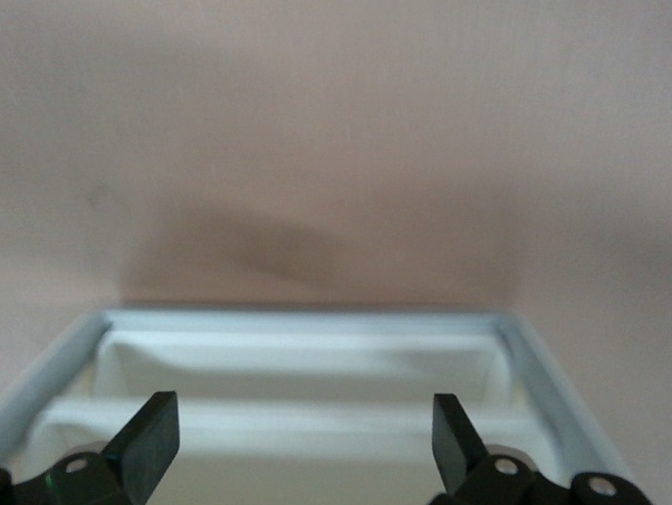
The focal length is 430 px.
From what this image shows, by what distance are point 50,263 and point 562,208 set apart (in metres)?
0.33

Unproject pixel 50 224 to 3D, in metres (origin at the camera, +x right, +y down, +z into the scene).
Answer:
(-0.180, -0.018, 0.270)

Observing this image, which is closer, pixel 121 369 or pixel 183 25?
pixel 183 25

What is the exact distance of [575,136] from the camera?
236 mm

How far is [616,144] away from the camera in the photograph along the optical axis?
0.24 meters

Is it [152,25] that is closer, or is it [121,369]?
[152,25]

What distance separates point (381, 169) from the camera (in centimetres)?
24.7

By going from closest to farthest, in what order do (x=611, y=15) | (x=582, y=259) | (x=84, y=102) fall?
(x=611, y=15) → (x=84, y=102) → (x=582, y=259)

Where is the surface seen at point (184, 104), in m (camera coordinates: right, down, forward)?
(-0.083, -0.081, 0.235)

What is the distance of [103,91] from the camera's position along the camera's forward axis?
0.765 feet

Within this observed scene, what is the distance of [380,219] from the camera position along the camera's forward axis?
26.1cm

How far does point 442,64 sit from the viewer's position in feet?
0.73

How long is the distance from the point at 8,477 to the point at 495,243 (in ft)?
0.81

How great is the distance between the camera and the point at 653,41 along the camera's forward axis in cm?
21.4

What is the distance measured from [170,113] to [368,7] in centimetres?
11.9

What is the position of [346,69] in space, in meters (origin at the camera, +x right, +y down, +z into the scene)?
(0.006, -0.095, 0.225)

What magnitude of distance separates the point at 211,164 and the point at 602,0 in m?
0.21

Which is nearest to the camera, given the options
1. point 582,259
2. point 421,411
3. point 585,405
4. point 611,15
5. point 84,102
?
point 611,15

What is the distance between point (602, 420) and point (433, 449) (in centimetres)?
25.2

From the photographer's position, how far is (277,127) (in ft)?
0.78

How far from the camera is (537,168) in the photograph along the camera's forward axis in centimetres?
24.4

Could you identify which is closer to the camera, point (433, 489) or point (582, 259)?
point (582, 259)

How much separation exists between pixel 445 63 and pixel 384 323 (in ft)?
0.50
